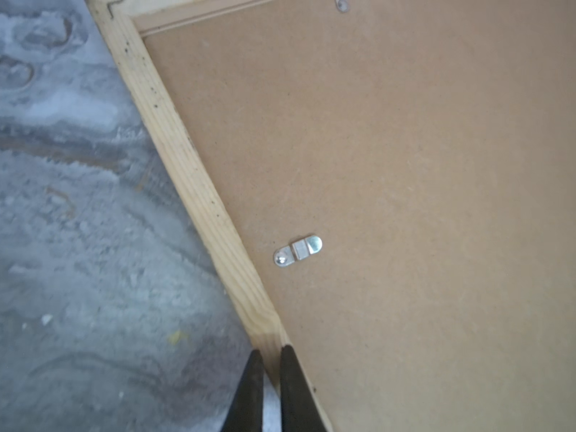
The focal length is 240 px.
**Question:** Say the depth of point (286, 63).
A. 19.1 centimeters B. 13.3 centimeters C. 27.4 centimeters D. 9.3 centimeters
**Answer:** B. 13.3 centimeters

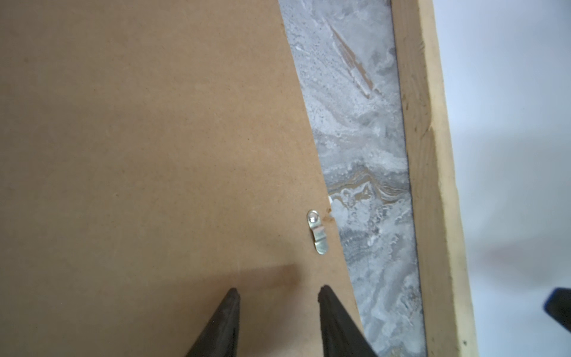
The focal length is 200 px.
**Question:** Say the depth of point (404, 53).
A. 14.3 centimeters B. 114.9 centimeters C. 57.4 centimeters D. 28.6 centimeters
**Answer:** A. 14.3 centimeters

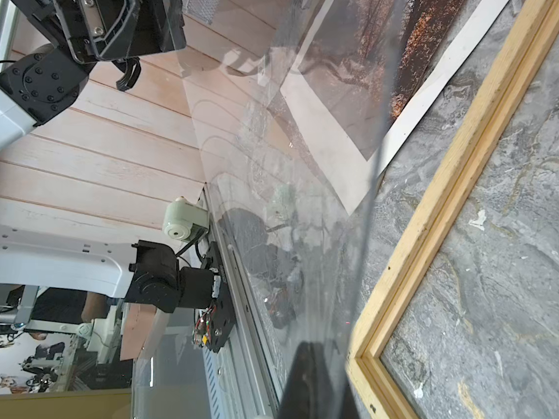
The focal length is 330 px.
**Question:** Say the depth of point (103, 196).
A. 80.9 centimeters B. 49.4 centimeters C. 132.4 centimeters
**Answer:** A. 80.9 centimeters

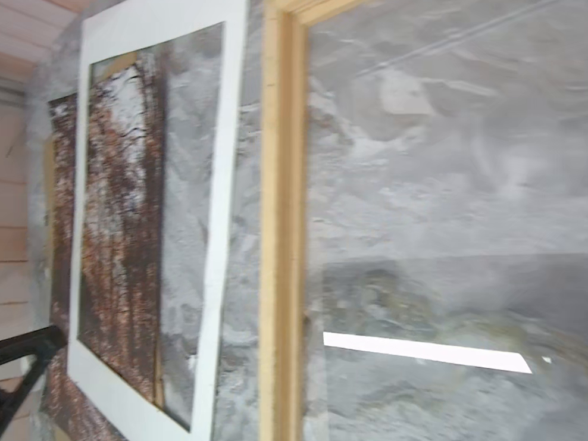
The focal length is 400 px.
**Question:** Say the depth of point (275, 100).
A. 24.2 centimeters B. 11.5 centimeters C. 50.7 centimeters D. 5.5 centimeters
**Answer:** A. 24.2 centimeters

